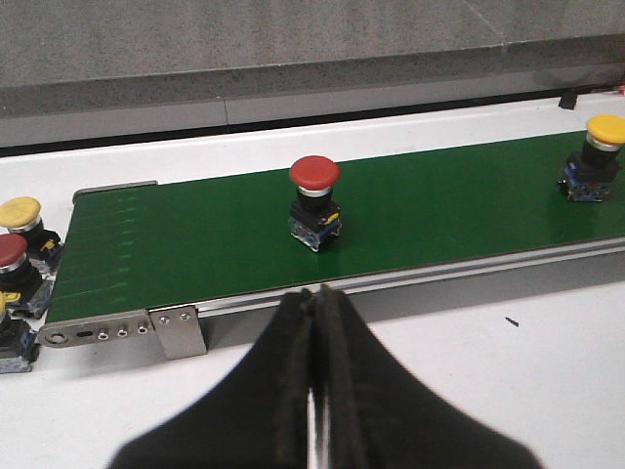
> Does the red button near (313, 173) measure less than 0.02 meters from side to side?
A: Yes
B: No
B
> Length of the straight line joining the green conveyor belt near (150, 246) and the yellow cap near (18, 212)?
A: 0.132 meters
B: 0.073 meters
A
